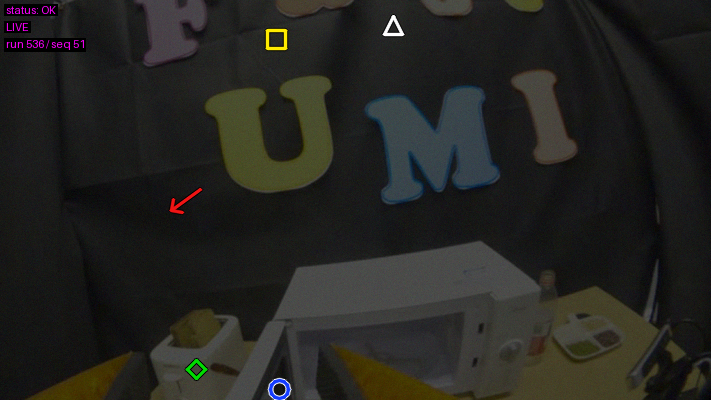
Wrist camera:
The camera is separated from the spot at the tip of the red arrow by 0.879m.
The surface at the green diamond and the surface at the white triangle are 1.100m apart.
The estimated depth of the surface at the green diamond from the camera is 0.541m.
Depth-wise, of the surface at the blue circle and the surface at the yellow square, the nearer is the surface at the blue circle.
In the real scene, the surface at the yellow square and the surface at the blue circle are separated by 0.994m, point to point.
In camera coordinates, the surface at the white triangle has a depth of 0.976m.
